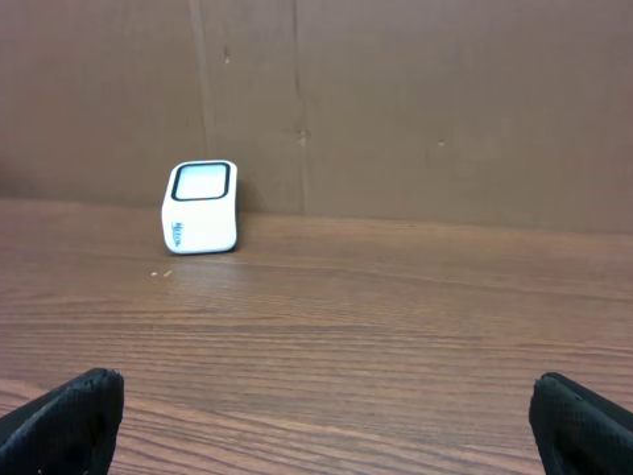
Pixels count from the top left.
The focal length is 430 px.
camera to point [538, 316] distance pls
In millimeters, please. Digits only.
412
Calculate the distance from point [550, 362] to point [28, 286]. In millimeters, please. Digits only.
546
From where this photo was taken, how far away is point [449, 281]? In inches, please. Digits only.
18.7
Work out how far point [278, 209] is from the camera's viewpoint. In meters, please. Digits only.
0.662
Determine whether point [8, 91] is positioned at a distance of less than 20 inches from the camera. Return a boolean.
False
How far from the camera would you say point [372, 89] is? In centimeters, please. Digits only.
55.6
